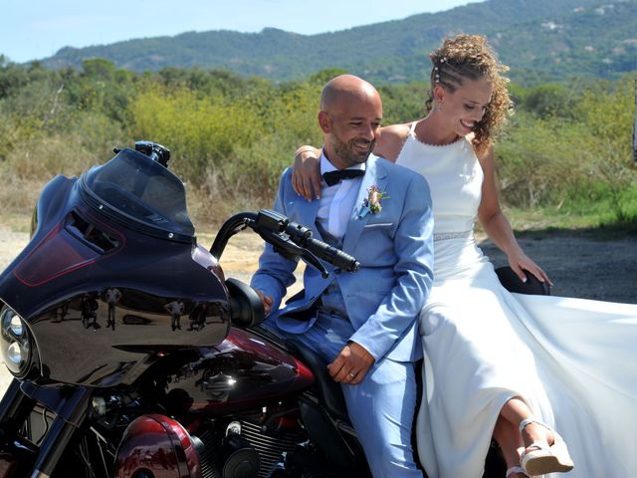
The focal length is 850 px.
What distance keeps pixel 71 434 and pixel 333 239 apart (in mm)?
1098

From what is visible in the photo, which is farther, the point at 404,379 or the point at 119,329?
the point at 404,379

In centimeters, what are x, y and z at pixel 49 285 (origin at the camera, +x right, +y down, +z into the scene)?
(-64, 11, 200)

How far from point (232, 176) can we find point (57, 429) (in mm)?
10657

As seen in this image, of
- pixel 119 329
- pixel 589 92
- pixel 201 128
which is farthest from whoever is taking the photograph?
pixel 589 92

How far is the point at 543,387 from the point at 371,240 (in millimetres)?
717

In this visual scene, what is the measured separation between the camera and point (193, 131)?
44.7 ft

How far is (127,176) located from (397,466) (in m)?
1.09

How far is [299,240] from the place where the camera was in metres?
2.24

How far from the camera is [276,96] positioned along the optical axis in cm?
1773

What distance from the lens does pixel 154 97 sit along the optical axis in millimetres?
15688

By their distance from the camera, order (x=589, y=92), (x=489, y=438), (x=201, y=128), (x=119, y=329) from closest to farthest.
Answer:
(x=119, y=329) → (x=489, y=438) → (x=201, y=128) → (x=589, y=92)

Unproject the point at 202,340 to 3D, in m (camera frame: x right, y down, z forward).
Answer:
(-0.29, 0.25, 2.13)

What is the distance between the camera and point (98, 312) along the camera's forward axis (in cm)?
203

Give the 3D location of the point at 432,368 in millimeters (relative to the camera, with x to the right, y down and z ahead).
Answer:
(354, 404, 2635)

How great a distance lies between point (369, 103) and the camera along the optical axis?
2.78 metres

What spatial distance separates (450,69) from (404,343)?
1.27m

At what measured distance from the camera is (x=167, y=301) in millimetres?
2074

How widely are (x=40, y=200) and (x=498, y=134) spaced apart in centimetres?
206

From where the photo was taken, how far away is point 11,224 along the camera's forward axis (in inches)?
409

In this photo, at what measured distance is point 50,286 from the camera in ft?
6.56

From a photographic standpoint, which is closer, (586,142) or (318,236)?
(318,236)

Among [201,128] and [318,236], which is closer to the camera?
[318,236]
